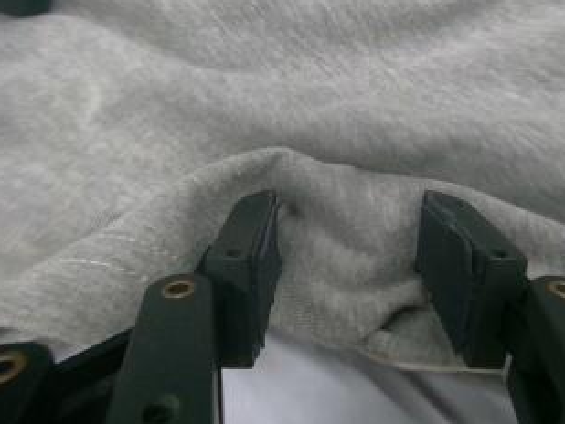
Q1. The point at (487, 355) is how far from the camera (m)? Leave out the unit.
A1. 0.068

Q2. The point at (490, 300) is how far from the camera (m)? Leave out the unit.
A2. 0.067

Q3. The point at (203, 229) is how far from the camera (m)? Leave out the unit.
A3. 0.100

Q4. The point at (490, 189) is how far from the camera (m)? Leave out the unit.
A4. 0.092

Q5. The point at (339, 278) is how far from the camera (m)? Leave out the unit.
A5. 0.096

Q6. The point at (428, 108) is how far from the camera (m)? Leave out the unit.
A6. 0.097

